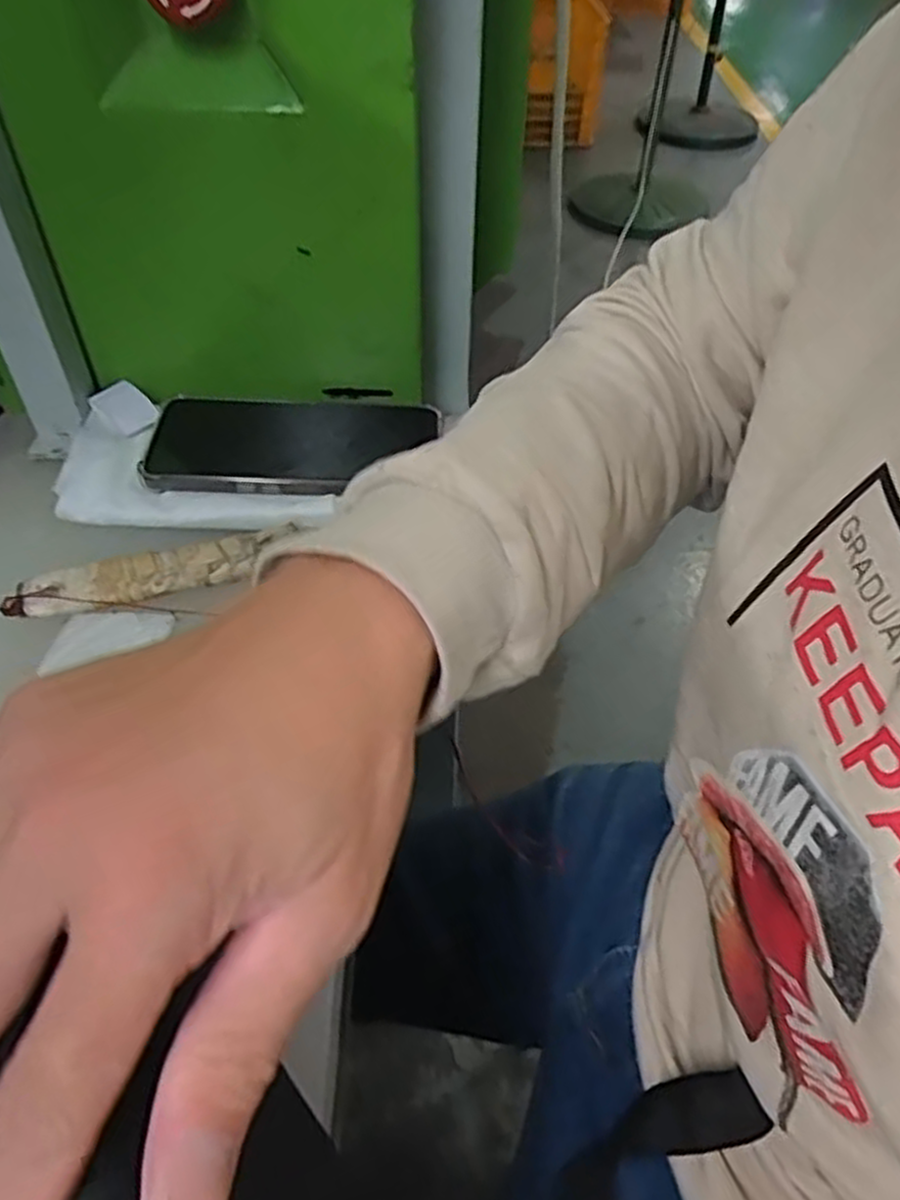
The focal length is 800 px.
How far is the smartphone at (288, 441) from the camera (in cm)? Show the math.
Edge pixels: (152, 434), (438, 437)
Real size across the line of sight ≈ 16.3 cm
Apparent size = √((438 − 152)² + (437 − 434)²) = 286 px
Depth = focal length × real size ÷ apparent size = 800 × 16.3 ÷ 286 = 45.6 cm
